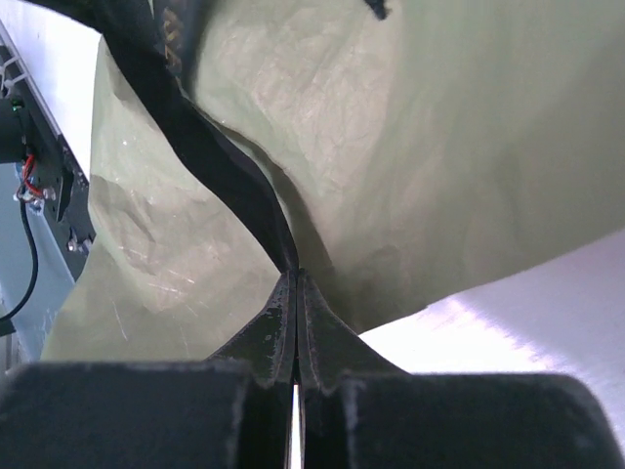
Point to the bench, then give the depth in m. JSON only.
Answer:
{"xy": [567, 322], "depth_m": 0.124}

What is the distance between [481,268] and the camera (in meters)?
0.134

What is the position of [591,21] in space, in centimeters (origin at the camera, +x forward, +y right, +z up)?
(10.3, 6.8, 5.2)

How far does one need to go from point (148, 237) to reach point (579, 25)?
0.657 ft

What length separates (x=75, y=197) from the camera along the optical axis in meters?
0.376

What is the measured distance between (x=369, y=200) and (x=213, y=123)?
86mm

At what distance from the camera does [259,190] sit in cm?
17.9

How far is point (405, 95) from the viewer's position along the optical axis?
13.7cm

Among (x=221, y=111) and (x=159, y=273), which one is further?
(x=159, y=273)

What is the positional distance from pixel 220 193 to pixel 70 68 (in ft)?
0.804

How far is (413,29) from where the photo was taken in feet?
0.433

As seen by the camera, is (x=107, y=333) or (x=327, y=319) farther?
(x=107, y=333)

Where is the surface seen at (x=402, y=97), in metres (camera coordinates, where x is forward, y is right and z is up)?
(0.138, 0.029, 0.045)

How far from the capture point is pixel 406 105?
0.137 metres

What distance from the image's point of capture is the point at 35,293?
21.50 inches

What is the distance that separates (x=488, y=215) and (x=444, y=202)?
14 mm

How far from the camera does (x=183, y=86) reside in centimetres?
19.5

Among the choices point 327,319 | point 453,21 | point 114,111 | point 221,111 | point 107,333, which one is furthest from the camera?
point 107,333
